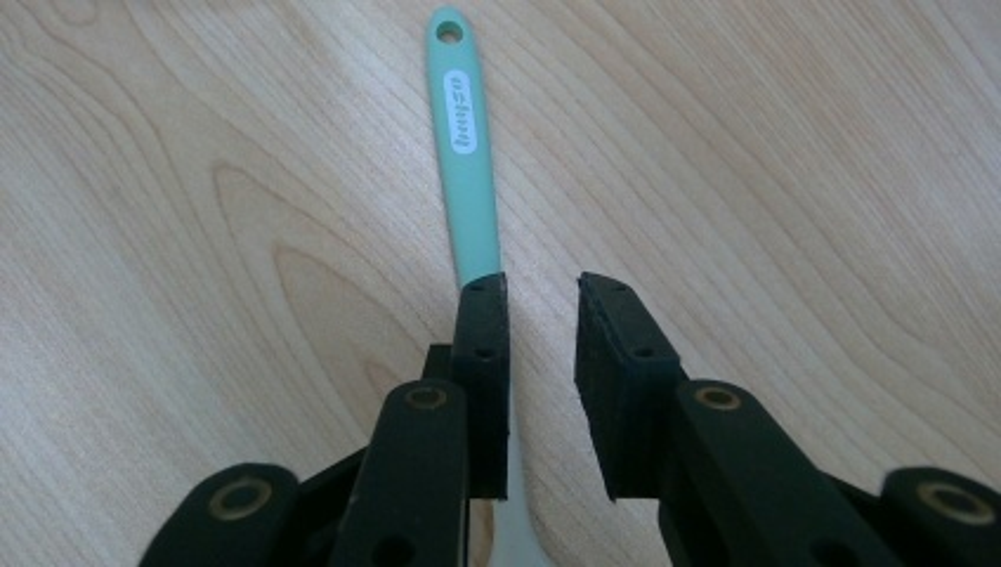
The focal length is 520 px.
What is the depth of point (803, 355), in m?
0.150
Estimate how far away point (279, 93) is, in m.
0.142
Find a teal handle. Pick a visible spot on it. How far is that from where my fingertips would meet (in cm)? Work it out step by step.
Where the fingertips would meet: pixel (540, 313), depth ~ 11.2 cm
Teal handle: pixel (463, 161), depth ~ 14.0 cm
Forward = object depth - fingertip depth = 14.0 - 11.2 = 2.8 cm
Right of the fingertips ~ -1.9 cm
Down from the fingertips ~ -3.9 cm
Total distance = sqrt(forward**2 + right**2 + down**2) = sqrt(2.8**2 + (-1.9)**2 + (-3.9)**2) = 5.2 cm
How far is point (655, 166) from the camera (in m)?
0.152
